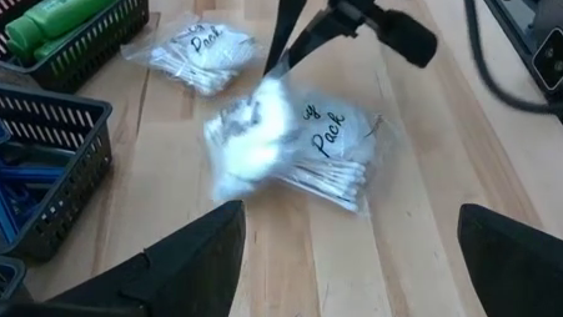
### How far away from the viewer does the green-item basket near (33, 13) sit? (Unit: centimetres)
35.2 centimetres

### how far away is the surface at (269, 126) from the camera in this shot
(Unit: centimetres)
30.0 centimetres

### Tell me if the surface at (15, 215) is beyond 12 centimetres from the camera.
yes

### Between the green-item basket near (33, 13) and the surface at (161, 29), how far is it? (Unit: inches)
4.3 inches

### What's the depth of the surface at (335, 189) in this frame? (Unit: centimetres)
28.7 centimetres

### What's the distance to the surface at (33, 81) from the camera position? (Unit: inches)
12.7 inches

